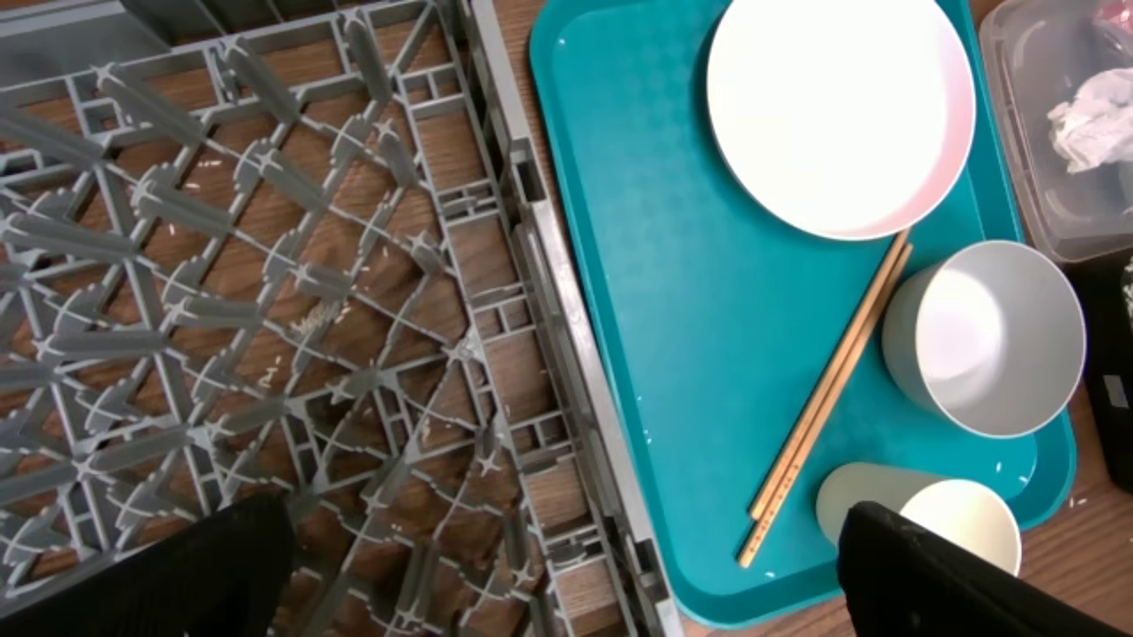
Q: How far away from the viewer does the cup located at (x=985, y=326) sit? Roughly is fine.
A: Around 39 centimeters
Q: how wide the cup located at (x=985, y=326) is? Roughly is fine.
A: Around 12 centimeters
